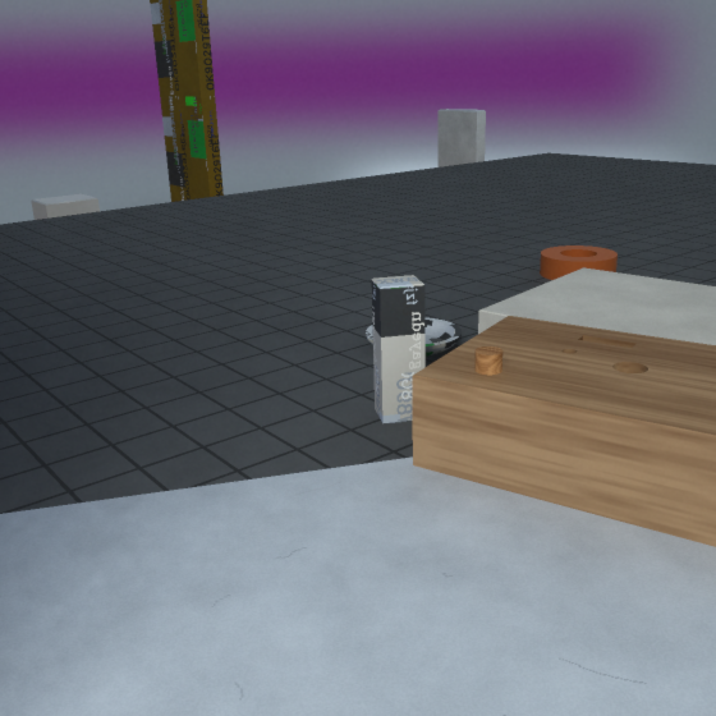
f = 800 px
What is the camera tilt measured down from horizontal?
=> About 20 deg.
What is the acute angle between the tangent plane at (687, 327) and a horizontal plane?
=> About 0 deg.
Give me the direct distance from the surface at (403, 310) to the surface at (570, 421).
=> About 4 in.
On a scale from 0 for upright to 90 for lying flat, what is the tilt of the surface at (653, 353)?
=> About 90 deg.
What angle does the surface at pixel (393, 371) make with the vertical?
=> About 0 deg.
